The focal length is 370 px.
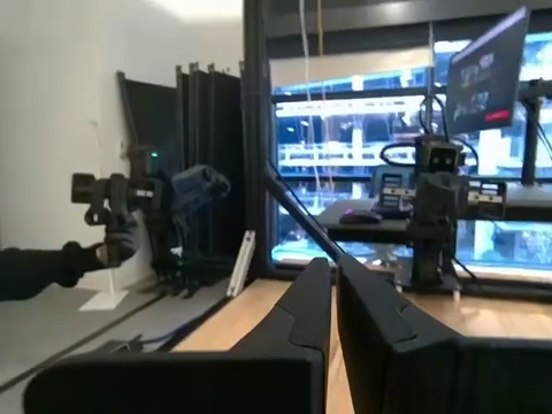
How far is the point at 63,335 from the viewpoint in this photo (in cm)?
232.6

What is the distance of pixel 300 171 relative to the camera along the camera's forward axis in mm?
3670

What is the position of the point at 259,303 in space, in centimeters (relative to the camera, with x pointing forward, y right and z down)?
(68.8, -3.0, 17.7)

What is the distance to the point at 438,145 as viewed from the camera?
0.573m

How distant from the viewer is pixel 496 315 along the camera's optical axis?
60.4 cm

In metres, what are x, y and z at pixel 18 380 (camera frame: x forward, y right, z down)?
(1.874, -1.260, 0.850)

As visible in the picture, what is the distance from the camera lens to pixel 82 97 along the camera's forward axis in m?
2.869

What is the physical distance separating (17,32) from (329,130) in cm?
266.1

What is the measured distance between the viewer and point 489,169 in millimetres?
2931

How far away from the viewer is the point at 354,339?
3.08 inches

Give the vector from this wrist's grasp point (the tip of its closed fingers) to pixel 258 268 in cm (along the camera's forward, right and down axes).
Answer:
(71.6, -5.4, 11.7)

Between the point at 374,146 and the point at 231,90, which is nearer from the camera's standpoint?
the point at 231,90

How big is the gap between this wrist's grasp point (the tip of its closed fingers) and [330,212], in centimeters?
115.5

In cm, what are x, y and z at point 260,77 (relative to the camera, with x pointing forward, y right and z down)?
(80.5, -3.2, -27.9)

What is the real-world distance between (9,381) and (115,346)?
1.921 m

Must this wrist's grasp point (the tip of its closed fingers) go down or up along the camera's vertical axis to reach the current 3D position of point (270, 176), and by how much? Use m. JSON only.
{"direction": "up", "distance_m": 0.084}

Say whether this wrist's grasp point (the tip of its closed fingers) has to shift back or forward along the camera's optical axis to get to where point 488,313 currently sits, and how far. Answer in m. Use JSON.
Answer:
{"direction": "forward", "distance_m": 0.507}

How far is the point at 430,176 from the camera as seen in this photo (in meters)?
0.548

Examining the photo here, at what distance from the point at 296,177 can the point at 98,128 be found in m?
1.774

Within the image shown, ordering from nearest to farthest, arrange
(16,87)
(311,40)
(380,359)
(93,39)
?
(380,359), (93,39), (16,87), (311,40)

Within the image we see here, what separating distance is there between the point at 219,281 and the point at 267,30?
585 mm

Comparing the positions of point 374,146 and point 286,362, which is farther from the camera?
point 374,146

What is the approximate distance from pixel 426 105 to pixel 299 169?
130.2 cm

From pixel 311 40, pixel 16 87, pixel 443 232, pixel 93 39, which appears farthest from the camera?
pixel 311 40

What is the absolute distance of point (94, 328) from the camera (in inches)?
95.30

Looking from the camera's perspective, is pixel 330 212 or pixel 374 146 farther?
pixel 374 146

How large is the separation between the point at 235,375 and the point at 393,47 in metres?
3.734
